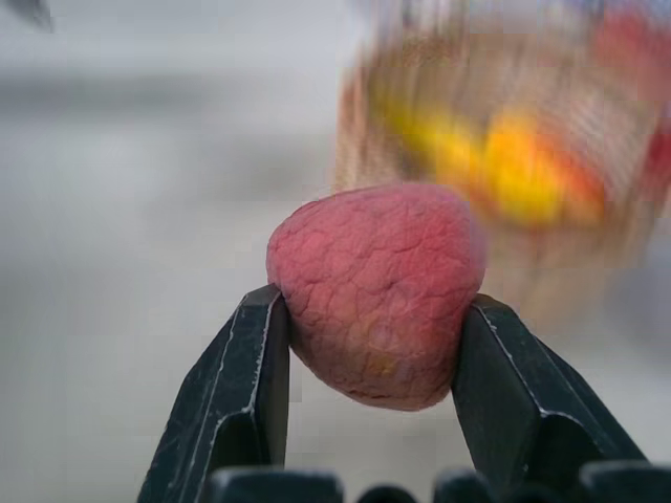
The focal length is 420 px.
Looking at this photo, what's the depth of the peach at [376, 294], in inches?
about 3.1 inches
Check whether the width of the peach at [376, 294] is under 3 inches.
yep
